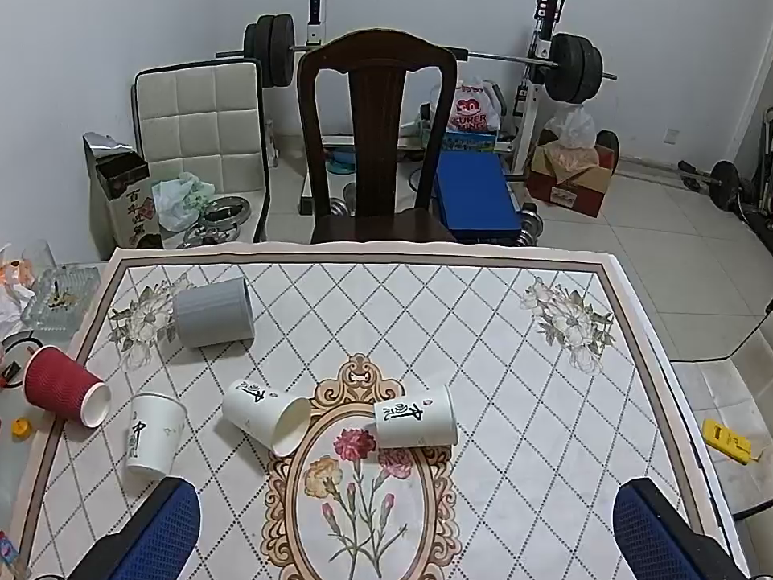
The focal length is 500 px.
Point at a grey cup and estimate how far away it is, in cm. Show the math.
Position in the image: (215, 314)
Endpoints: (207, 285), (218, 343)
Span in pixels = √((218 − 207)² + (343 − 285)²) = 59 px
Actual span ≈ 7.7 cm
Distance from the camera = focal length × actual span ÷ span in pixels = 500 × 7.7 ÷ 59 = 65.3 cm
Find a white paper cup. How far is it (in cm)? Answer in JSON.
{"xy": [278, 419], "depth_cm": 50.7}
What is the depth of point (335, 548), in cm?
48.5
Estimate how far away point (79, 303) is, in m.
0.673
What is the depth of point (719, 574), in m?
0.069
